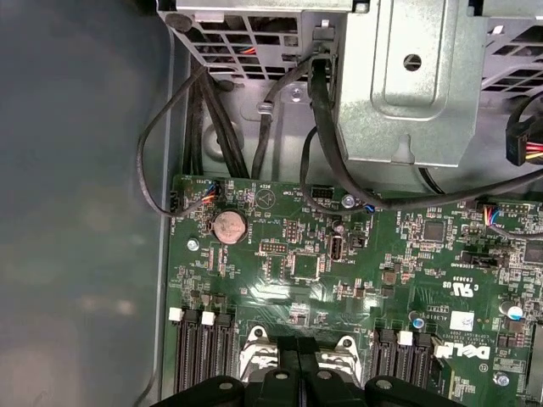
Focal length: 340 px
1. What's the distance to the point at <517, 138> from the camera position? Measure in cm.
15.3 centimetres.
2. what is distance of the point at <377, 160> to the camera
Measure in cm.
12.1 centimetres.
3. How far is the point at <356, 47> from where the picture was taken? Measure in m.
0.119 metres.
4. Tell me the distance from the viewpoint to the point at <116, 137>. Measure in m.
0.155 metres.
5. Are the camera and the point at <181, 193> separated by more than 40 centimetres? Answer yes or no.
No.
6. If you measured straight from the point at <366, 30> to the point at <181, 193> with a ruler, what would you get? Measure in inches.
5.6 inches.
